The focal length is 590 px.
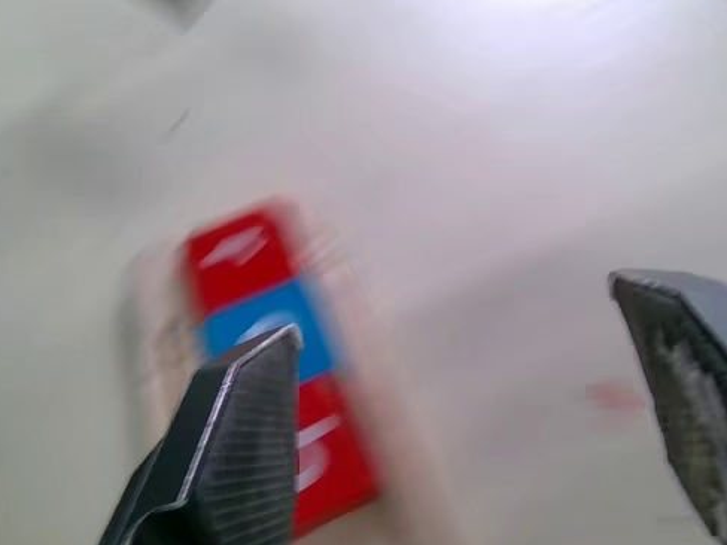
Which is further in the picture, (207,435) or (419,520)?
(419,520)

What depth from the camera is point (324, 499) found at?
12.1 centimetres

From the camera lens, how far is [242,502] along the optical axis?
7.0 cm

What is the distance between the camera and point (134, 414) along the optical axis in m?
0.147

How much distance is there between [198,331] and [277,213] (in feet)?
0.130

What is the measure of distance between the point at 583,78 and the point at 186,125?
0.133m

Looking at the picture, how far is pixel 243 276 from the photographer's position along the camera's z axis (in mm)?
153

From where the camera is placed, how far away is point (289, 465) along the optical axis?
92 millimetres

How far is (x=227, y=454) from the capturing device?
71mm

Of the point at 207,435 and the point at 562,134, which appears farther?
the point at 562,134

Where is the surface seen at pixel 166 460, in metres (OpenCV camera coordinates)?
(-0.022, 0.022, 0.067)

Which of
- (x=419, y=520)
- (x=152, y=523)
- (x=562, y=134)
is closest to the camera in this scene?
(x=152, y=523)

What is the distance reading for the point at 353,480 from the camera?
0.123 metres

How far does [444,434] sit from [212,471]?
77mm

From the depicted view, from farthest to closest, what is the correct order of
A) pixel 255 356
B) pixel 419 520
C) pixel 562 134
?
1. pixel 562 134
2. pixel 419 520
3. pixel 255 356

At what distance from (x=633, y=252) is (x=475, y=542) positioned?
8.6 cm

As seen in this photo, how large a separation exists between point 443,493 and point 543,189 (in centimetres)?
9.2

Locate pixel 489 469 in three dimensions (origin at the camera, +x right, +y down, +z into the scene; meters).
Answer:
(0.028, 0.044, 0.127)

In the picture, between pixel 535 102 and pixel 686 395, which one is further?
pixel 535 102

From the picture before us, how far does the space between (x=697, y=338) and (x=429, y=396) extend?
77 mm

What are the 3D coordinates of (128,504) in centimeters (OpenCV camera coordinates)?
(-2.5, 2.5, 6.4)

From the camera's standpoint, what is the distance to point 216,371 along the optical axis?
0.081 meters

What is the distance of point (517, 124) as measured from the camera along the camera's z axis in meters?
0.185
